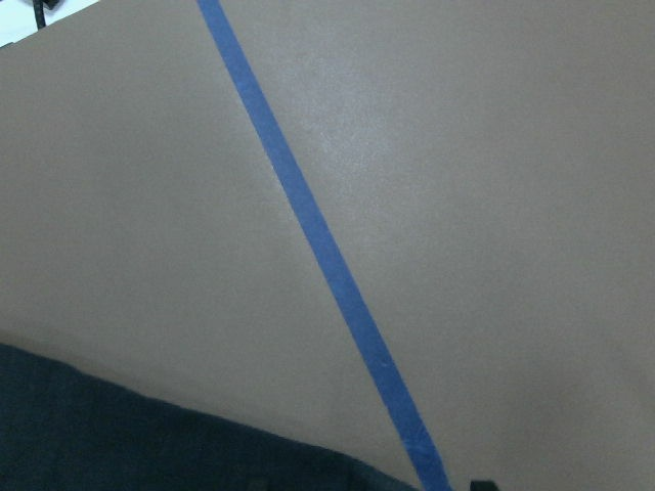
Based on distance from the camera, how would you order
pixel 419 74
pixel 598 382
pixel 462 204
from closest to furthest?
pixel 598 382 < pixel 462 204 < pixel 419 74

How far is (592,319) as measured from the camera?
0.176m

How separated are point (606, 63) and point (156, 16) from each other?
216 millimetres

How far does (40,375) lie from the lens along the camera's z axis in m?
0.194

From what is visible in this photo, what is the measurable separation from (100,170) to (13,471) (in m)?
0.129

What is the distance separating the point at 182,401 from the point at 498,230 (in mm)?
142

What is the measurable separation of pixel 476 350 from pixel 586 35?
0.489 feet

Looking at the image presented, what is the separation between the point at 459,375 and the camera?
0.576 feet

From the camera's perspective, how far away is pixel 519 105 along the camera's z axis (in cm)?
20.4

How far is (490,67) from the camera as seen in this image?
0.211 m

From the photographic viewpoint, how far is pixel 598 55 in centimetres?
20.6

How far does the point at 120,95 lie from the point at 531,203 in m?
0.196

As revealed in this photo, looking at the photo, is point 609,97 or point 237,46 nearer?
point 609,97

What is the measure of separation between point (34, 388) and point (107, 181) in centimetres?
9.3

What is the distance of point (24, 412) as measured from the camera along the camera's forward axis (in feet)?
0.622

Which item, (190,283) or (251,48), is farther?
(251,48)

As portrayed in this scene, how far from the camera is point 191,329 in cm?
19.3

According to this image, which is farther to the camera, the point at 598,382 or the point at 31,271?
the point at 31,271

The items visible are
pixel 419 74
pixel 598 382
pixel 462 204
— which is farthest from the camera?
pixel 419 74

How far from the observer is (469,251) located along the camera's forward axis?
0.188 m

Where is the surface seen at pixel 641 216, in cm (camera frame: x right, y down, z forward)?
(12.2, -1.1, 18.4)

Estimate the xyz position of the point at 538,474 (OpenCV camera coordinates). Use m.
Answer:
(0.073, 0.080, 0.163)

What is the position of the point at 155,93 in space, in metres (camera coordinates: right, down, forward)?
(-0.084, -0.073, 0.229)
